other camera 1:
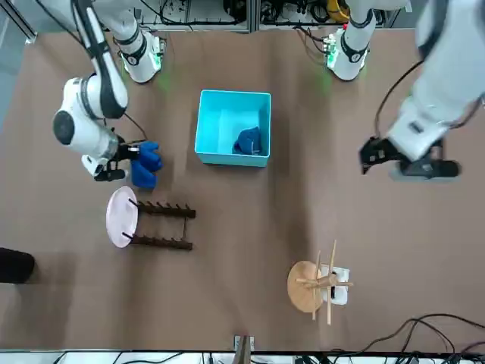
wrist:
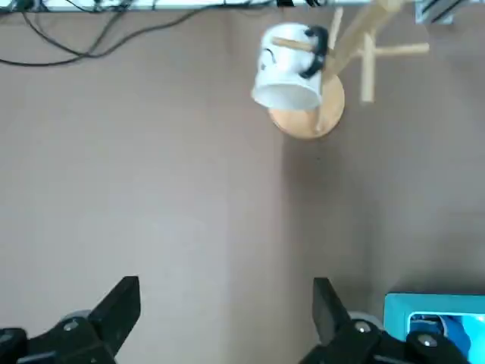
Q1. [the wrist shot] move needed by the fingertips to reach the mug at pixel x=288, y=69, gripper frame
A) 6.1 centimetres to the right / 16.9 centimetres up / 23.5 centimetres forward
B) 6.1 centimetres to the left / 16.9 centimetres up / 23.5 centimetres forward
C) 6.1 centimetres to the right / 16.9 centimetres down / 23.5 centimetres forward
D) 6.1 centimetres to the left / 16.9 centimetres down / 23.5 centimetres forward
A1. A

